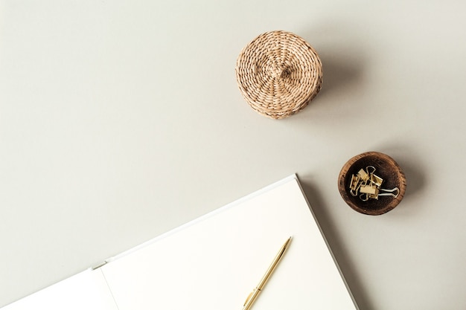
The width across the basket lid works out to 11 cm.
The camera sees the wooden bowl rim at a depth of 83 cm.
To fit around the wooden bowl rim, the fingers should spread 8 cm.
